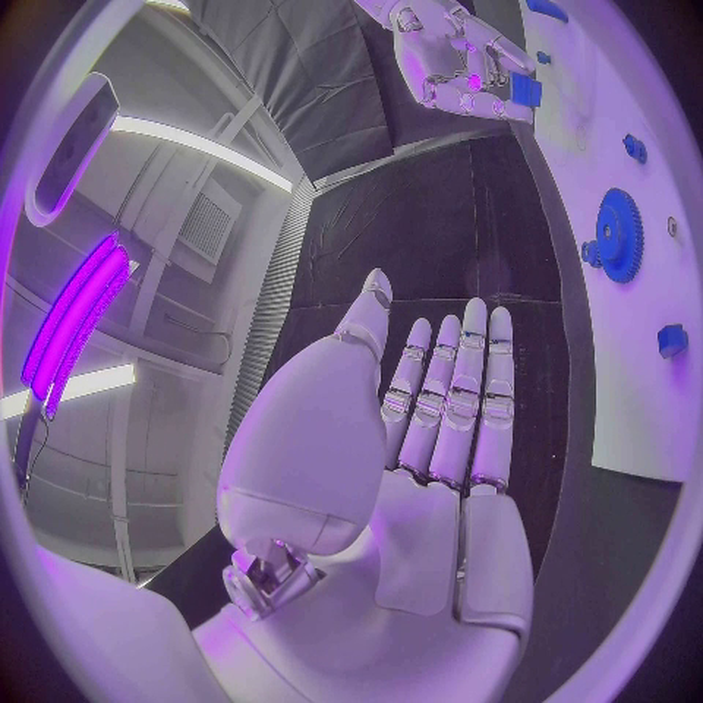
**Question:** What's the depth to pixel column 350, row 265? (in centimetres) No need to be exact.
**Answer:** 101cm

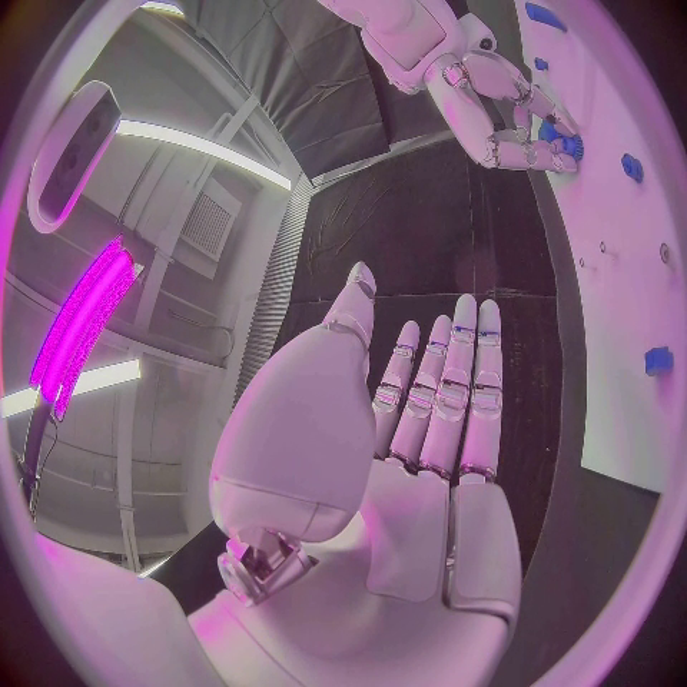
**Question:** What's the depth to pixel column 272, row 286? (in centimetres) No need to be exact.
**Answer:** 152cm

